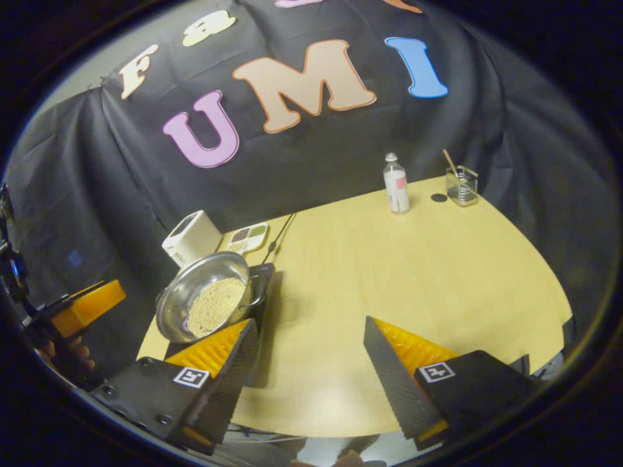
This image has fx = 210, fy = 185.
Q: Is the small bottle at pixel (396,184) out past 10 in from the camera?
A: yes
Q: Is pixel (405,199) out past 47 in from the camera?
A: no
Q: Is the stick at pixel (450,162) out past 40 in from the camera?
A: no
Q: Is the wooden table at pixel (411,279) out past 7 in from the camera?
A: yes
